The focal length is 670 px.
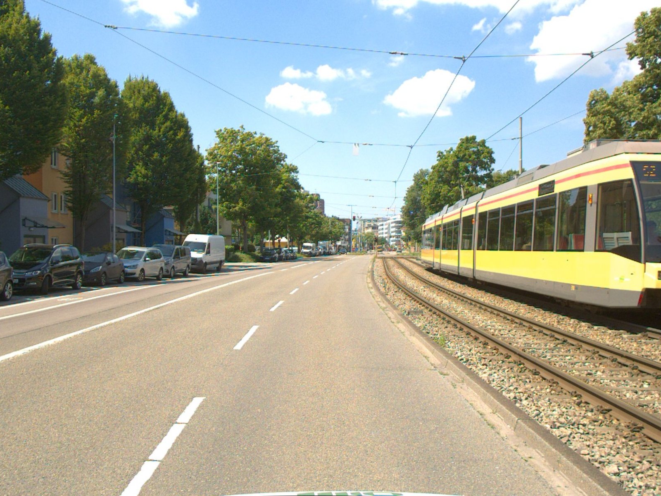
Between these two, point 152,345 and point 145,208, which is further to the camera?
point 145,208

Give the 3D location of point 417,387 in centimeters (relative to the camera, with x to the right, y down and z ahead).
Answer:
(95, 145, 734)

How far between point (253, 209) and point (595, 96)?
154 ft

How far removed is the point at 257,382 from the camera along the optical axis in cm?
754

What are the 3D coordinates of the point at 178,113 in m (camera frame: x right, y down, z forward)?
(-11.86, -9.96, 51.65)

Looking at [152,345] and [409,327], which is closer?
[152,345]

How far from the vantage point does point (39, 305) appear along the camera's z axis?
62.4 feet

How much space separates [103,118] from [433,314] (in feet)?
94.1

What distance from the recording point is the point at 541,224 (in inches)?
647

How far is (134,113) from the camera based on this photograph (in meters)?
48.6

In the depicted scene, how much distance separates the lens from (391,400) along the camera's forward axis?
265 inches

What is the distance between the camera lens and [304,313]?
15.4 metres

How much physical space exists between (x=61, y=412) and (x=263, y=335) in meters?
5.70

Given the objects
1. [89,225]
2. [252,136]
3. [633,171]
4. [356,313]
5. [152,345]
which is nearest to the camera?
[152,345]

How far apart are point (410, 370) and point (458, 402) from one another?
5.99 ft

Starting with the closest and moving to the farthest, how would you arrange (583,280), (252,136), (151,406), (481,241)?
(151,406), (583,280), (481,241), (252,136)

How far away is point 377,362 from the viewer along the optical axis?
897cm

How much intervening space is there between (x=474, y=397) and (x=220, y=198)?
71333 mm

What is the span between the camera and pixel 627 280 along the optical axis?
1196 centimetres

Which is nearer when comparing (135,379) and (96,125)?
(135,379)

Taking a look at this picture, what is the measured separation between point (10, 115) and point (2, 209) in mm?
7033

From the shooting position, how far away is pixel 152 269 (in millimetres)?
35762

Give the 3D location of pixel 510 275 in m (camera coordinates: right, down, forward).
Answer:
(5.12, 0.76, 19.11)
